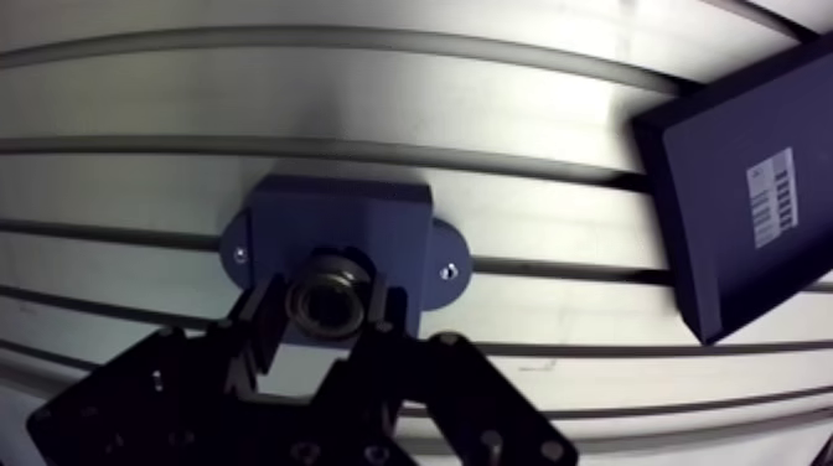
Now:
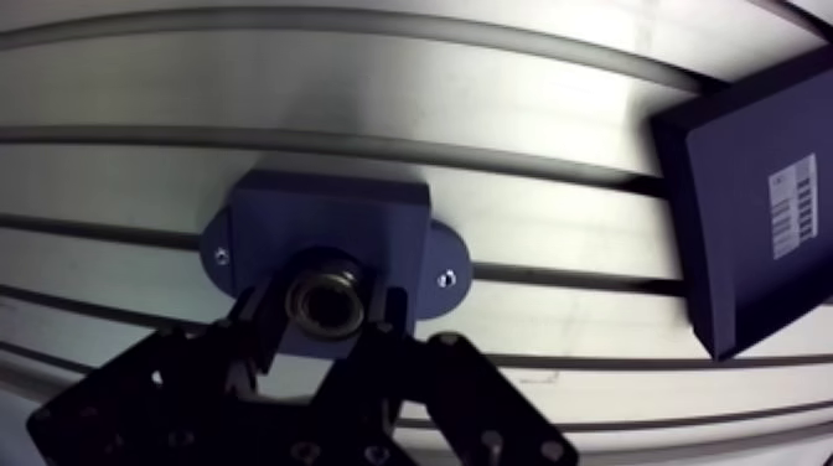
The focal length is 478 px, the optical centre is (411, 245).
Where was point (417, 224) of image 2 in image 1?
[419, 224]
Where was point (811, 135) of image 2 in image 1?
[786, 130]
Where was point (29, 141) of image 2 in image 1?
[49, 151]
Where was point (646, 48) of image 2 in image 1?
[626, 56]
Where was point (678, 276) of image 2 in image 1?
[665, 267]
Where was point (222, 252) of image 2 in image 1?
[241, 252]
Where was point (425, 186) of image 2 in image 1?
[427, 187]
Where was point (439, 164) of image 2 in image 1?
[440, 166]
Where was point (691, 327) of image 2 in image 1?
[679, 315]
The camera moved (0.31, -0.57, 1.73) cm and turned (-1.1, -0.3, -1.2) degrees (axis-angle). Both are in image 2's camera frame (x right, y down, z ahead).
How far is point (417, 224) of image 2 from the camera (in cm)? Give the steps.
Same point in image 1: (419, 224)
Lens distortion: small
Without the rotation = (419, 224) rotated by (1.1, 0.3, 1.2) degrees = (422, 215)
Shift in y = 215 - 224 = -9 px, too small to triangulate
Depth by eye: about 17.2 cm
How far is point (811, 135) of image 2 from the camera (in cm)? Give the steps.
Same point in image 1: (786, 130)
Lens distortion: too large to triangulate
Depth by eye: about 17.0 cm
